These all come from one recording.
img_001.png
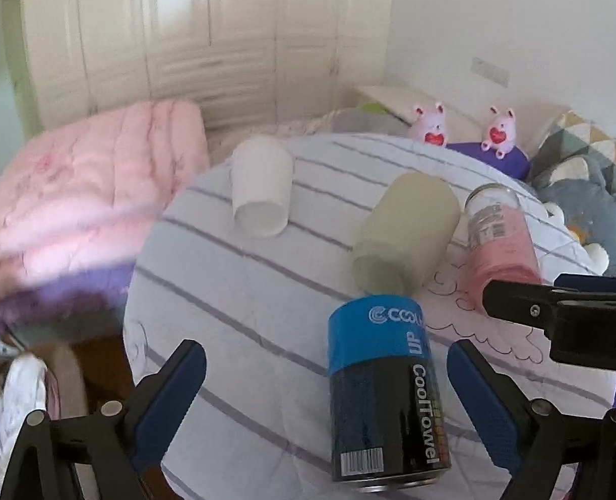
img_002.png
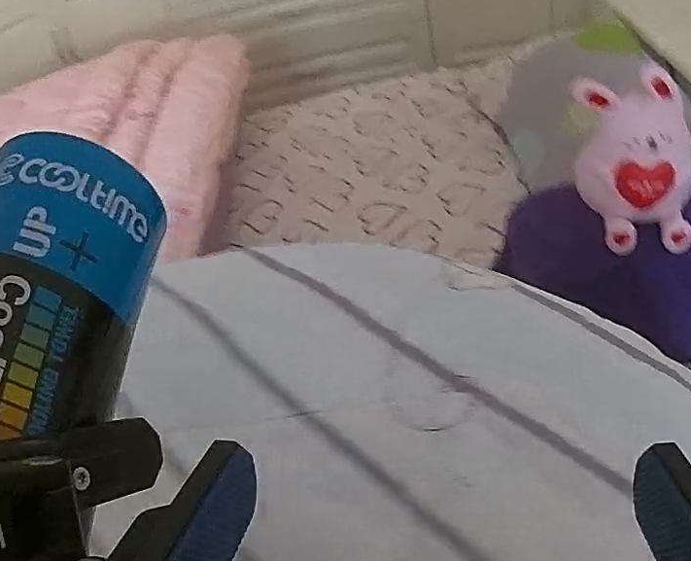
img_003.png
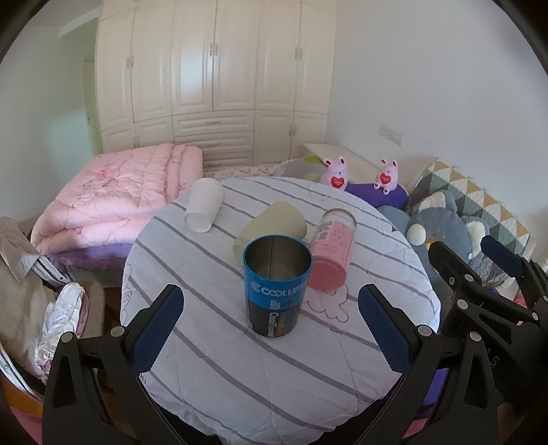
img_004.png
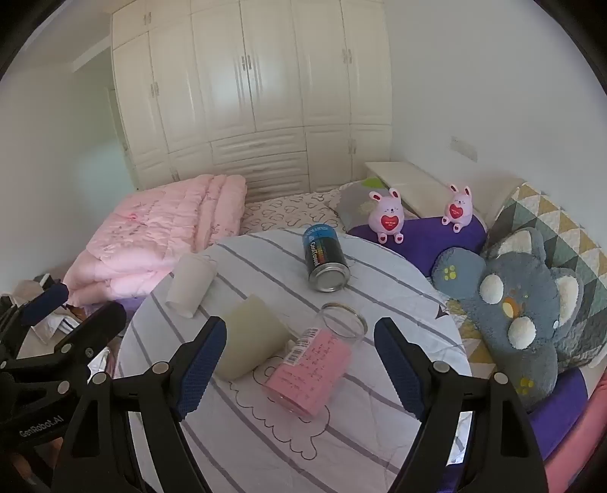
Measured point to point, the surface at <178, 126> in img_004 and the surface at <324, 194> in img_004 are 1.373 meters apart.
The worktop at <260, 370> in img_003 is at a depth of 0.193 meters.
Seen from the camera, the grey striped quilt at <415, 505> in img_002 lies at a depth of 0.244 meters.
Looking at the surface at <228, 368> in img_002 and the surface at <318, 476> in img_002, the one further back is the surface at <228, 368> in img_002.
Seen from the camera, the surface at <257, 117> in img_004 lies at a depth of 1.627 meters.
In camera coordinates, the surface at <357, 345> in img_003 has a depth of 0.216 meters.
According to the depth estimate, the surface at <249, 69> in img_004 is 1.355 meters from the camera.
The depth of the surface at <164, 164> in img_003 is 1.097 meters.
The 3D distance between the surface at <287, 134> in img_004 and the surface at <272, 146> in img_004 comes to 0.159 meters.
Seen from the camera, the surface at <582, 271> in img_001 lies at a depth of 0.275 meters.
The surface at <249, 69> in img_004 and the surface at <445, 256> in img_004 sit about 1.848 meters from each other.
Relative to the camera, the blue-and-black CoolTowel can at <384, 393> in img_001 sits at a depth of 0.139 meters.
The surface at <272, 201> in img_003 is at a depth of 0.479 meters.
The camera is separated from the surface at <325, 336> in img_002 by 0.326 meters.
